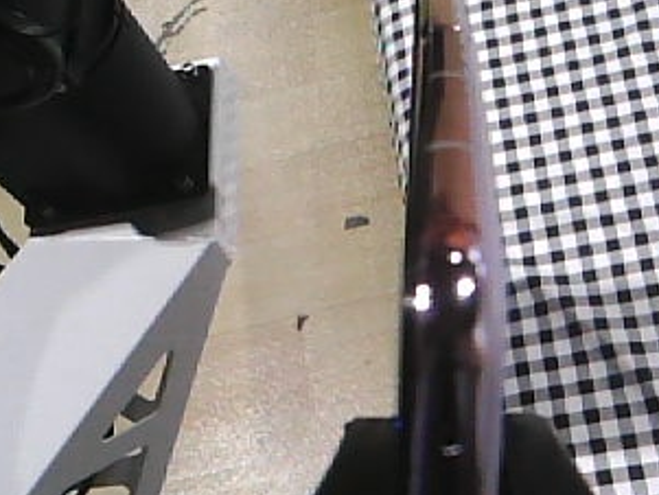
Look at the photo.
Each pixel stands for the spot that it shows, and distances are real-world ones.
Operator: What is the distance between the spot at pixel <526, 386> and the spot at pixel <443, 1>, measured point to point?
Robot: They're about 591 mm apart.
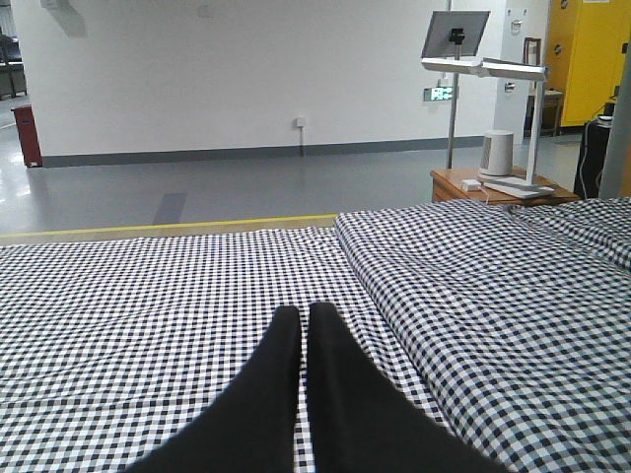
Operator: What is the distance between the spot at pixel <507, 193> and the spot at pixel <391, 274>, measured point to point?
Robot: They're about 909 mm apart.
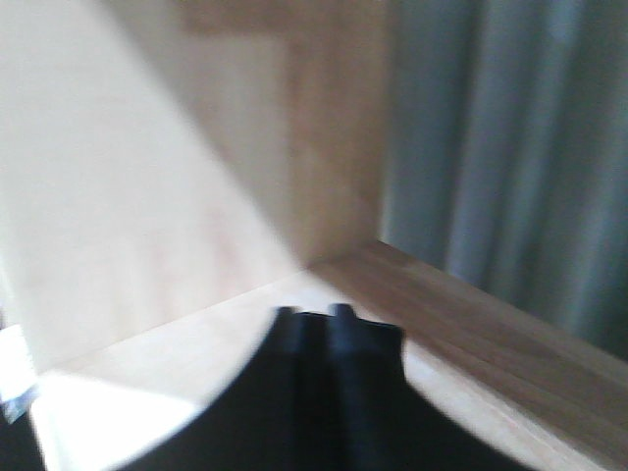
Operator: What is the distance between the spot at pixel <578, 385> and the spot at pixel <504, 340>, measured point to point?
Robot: They're about 53 mm apart.
